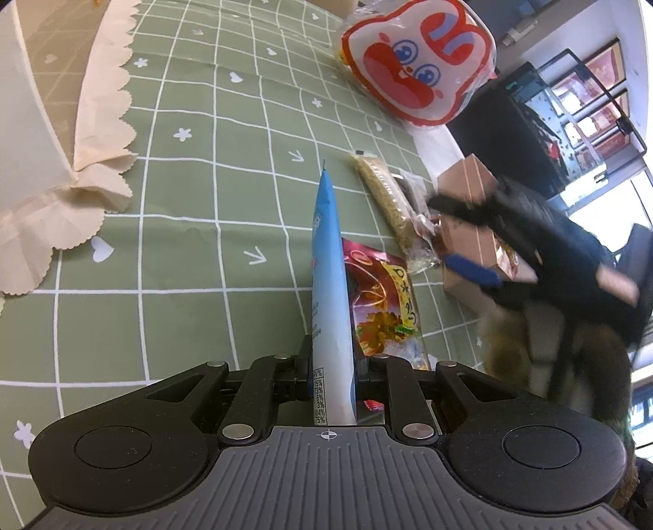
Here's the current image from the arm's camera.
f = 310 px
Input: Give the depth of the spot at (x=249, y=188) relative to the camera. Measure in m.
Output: about 0.214m
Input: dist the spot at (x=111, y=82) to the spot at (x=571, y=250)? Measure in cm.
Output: about 35.3cm
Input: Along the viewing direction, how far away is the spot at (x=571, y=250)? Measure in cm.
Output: about 13.8cm
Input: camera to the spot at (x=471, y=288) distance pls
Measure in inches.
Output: about 11.9in
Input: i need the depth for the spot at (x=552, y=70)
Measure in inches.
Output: about 62.7in
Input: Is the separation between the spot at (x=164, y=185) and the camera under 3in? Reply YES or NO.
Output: NO
